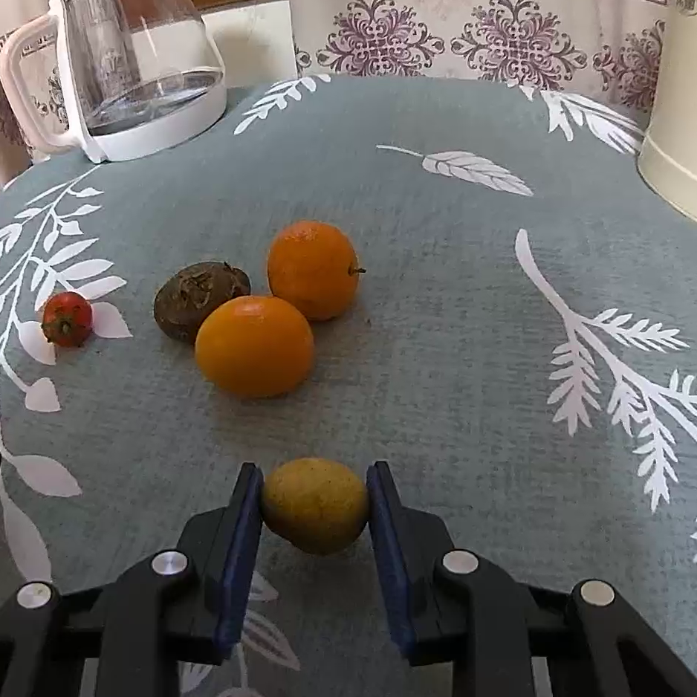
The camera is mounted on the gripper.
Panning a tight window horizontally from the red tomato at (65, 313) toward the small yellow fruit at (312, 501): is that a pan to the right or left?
right
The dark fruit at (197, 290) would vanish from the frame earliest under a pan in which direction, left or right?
right
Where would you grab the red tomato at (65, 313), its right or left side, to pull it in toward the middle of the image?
right
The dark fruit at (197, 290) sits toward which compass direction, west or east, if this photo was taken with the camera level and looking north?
west
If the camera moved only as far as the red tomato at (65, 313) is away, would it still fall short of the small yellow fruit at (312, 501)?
no
